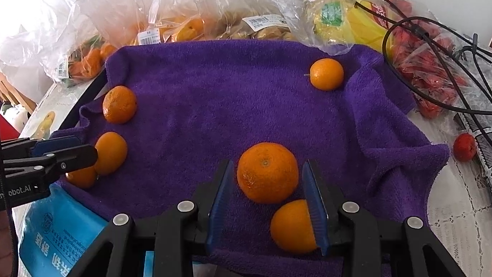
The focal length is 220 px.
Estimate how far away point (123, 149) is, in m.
0.166
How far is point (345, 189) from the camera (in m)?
0.145
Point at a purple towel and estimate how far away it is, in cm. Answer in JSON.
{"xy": [211, 100], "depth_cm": 22.0}
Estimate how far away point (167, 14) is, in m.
0.231
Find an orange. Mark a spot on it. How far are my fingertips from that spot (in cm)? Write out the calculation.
Where the fingertips would meet: pixel (270, 169), depth ≈ 12.9 cm
Orange: pixel (266, 175), depth ≈ 13.1 cm
Forward = object depth − fingertip depth = 13.1 − 12.9 = 0.2 cm
Right of the fingertips ≈ -0.2 cm
Down from the fingertips ≈ 0.4 cm
Distance = √(forward² + right² + down²) = √(0.2² + (-0.2)² + 0.4²) = 0.5 cm
